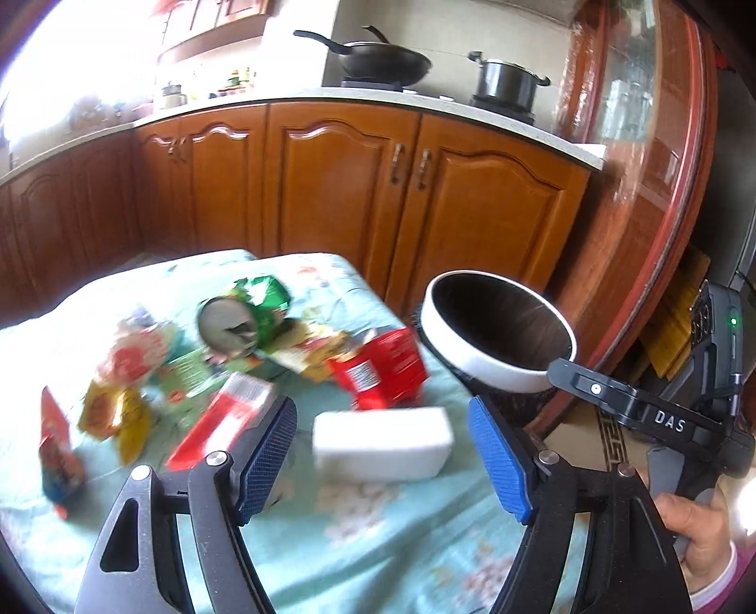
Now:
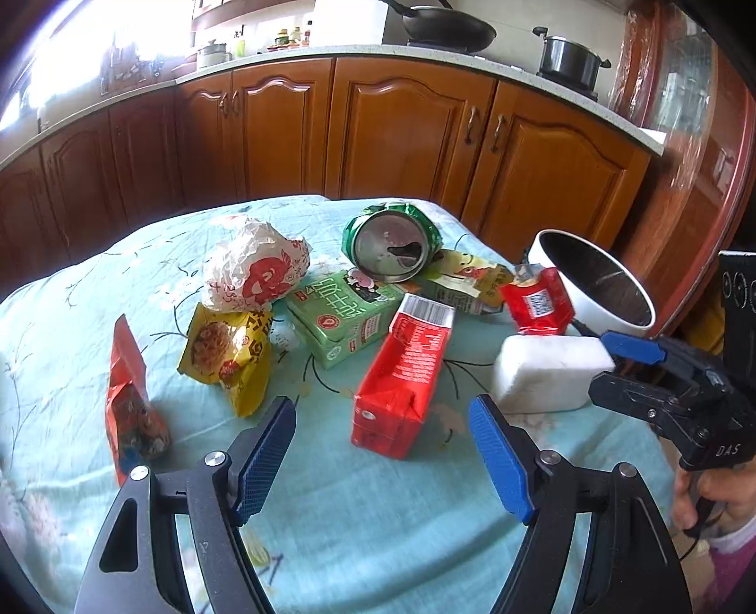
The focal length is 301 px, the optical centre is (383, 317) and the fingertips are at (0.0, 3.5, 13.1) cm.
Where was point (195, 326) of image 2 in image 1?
[90, 397]
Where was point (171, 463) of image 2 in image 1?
[84, 497]
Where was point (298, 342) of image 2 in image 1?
[169, 407]
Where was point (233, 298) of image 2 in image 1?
[109, 378]
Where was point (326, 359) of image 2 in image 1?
[180, 426]
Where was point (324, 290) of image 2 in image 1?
[182, 367]
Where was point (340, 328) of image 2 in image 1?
[186, 401]
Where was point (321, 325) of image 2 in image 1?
[171, 399]
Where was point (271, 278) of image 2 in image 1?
[130, 363]
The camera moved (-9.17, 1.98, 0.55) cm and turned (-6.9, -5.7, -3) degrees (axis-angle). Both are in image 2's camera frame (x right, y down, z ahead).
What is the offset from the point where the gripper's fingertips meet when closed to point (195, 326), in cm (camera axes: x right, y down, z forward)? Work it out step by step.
Same point in image 1: (90, 397)
Lens distortion: too large to triangulate
Depth by eye: about 15.8 cm
Right of the camera: about -11.5 cm
Down from the camera: about 0.5 cm
From the fingertips = (right, down, depth) - fingertips = (-11.5, 0.5, 15.8) - (0.0, 3.5, 13.1) = (-11.5, -3.0, 2.7) cm
Would closing now pinch that exact spot? no
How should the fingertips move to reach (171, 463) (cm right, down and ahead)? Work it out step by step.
Same point in image 1: (84, 497)
Lens distortion: too large to triangulate
Depth by eye: about 13.5 cm
Right of the camera: about -13.2 cm
Down from the camera: about 9.1 cm
From the fingertips = (right, down, depth) - fingertips = (-13.2, 9.1, 13.5) - (0.0, 3.5, 13.1) = (-13.2, 5.6, 0.4) cm
Would closing now pinch that exact spot? no
